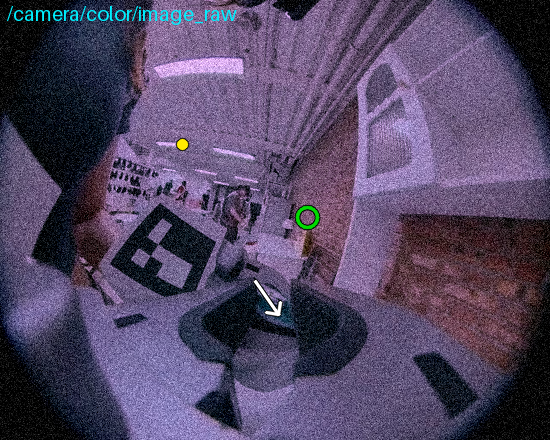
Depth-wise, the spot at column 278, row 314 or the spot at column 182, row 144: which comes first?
spot at column 278, row 314
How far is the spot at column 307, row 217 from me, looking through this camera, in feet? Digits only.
5.9
